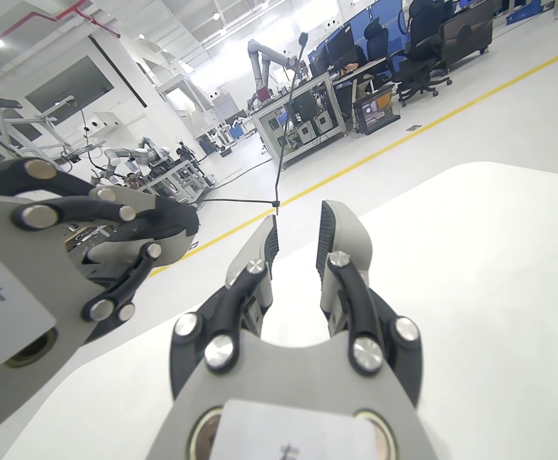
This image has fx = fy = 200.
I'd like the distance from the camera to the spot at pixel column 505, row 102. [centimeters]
It's roughly 176.5 centimeters from the lens.
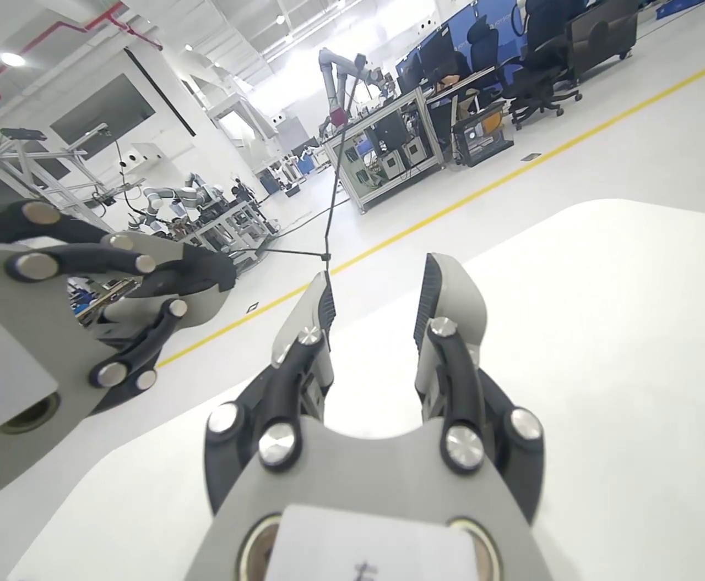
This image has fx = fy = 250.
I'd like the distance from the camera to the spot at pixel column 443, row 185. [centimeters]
It's roughly 265.0 centimeters from the lens.
